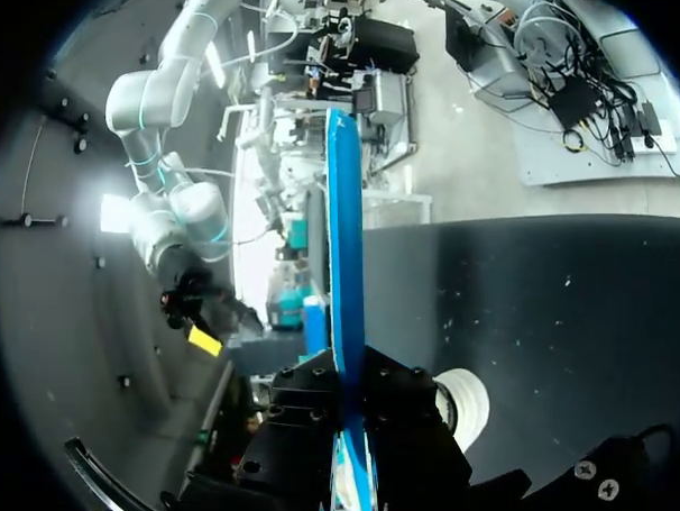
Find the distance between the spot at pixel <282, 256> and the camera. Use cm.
About 536.5 cm.
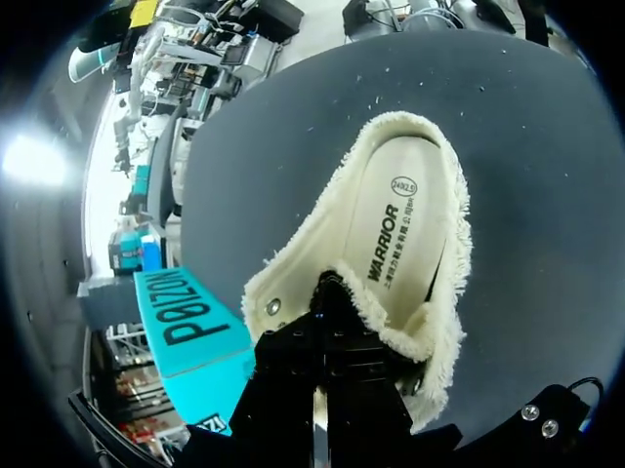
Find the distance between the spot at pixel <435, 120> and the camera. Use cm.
About 11.9 cm.
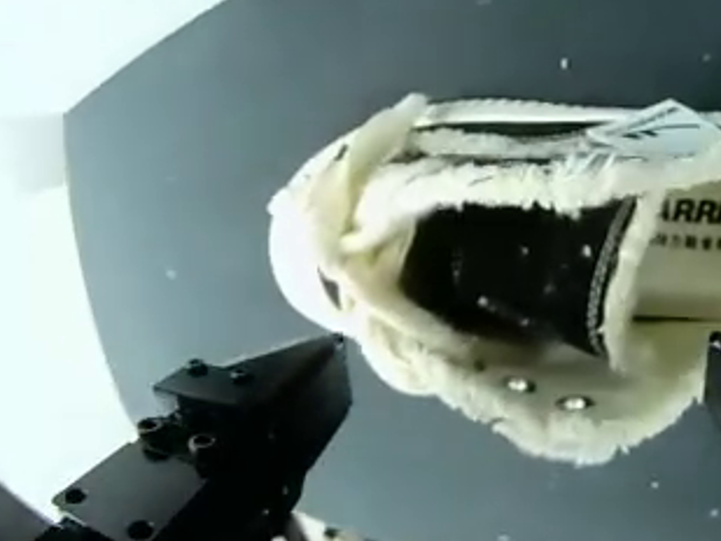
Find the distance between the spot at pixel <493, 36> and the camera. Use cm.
About 18.7 cm.
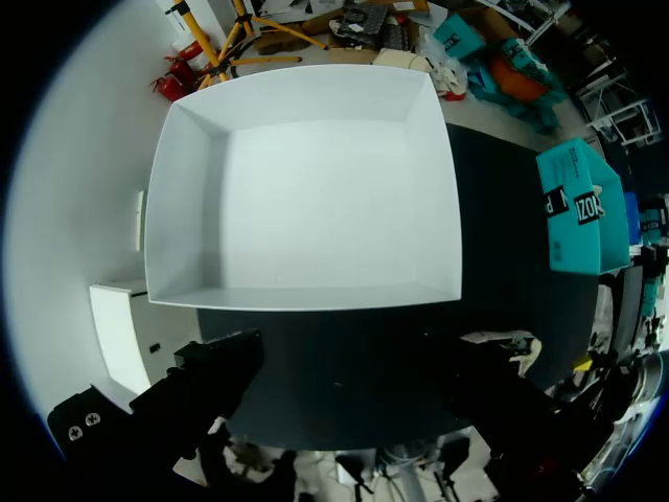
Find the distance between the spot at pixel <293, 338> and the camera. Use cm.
About 34.5 cm.
